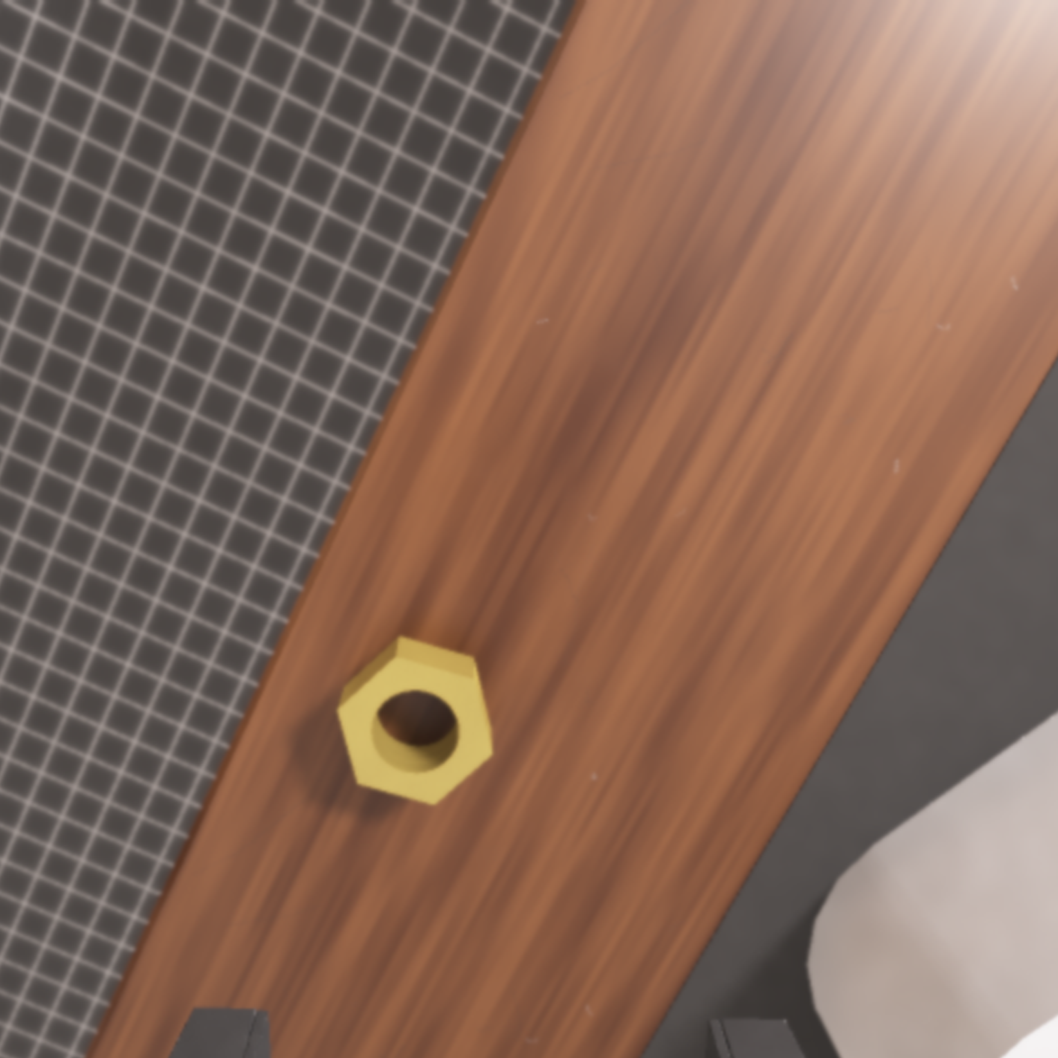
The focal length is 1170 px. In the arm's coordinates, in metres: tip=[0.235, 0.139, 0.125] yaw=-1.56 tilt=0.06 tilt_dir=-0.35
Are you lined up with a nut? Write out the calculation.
Nut: pixel (405, 760)
Spot straight below the gripper: (473, 731)
Offset right in the picture ≈ -0.016 m
Offset up in the picture ≈ -0.010 m
Picture right, in the arm's axes = (cos(yaw), sin(yaw)) = (cos(-1.56), sin(-1.56)) = (0.011, -1.000)
Picture up, in the arm's axes = (-sin(yaw), cos(yaw)) = (1.000, 0.011)
Move = offset right * picture right + offset up * picture up = -0.016 * (0.011, -1.000) + (-0.010) * (1.000, 0.011) = (-0.010, 0.016) m
Goal = tip + move = (0.235, 0.139) + (-0.010, 0.016) = (0.225, 0.155) m
Distance to move = sqrt((-0.010)^2 + 0.016^2) = 0.019 m
Lined up (within 0.02 m)? 0.019 < 0.02, so yes
